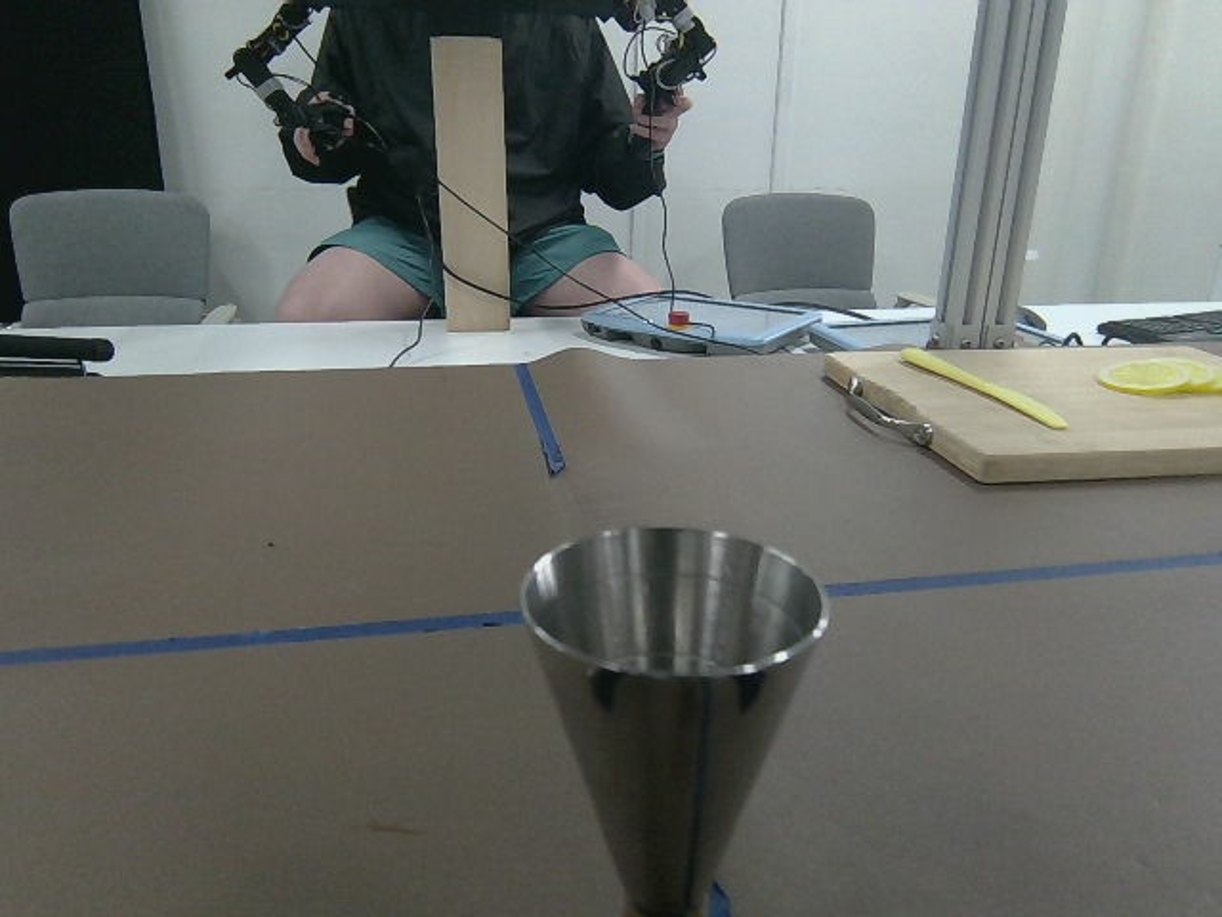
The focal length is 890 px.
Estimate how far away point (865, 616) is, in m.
0.363
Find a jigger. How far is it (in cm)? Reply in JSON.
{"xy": [676, 635], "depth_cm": 15.7}
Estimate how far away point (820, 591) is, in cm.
13.9
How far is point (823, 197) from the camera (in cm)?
232.6
